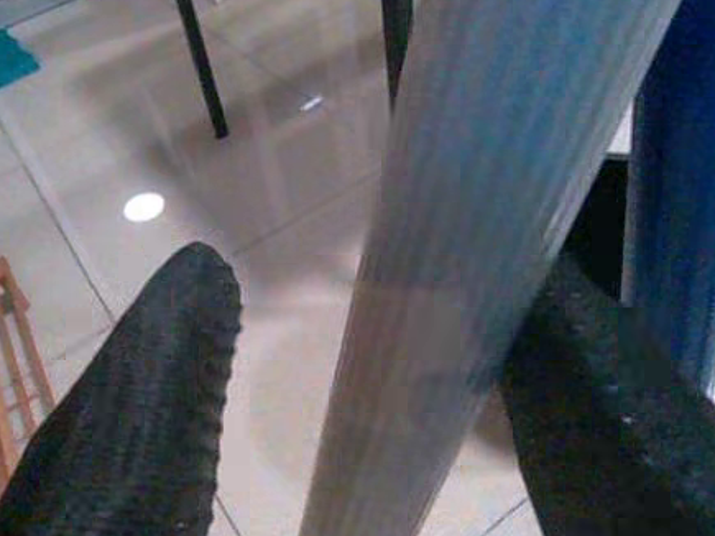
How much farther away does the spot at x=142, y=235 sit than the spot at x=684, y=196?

39.2in

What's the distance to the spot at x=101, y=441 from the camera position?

2.4in

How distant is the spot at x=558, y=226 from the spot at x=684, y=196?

1.6in

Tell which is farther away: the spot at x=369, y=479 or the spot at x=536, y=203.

The spot at x=369, y=479

